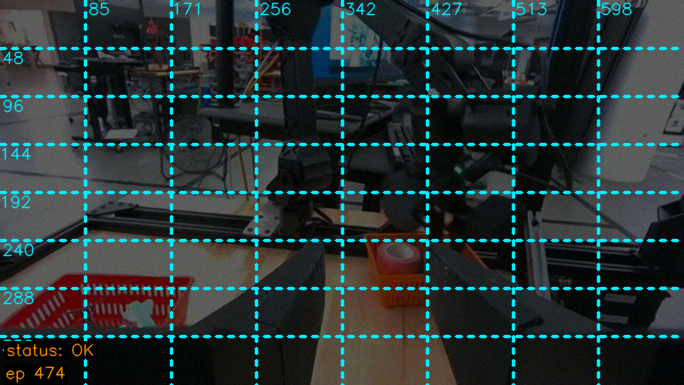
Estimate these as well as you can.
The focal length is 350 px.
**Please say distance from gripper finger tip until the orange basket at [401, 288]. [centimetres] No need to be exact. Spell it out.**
Thirty-five centimetres

